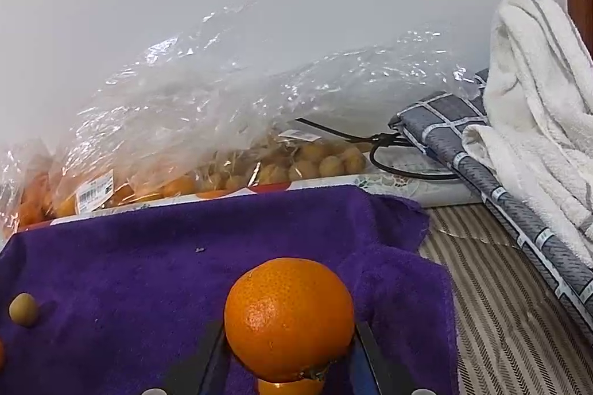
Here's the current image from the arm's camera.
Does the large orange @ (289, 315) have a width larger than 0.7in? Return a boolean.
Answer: true
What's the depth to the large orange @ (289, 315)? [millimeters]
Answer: 96mm
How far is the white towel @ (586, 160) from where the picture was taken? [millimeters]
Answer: 158mm
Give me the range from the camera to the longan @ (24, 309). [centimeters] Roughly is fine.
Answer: 22cm
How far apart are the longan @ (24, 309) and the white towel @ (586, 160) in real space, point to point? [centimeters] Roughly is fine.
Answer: 41cm
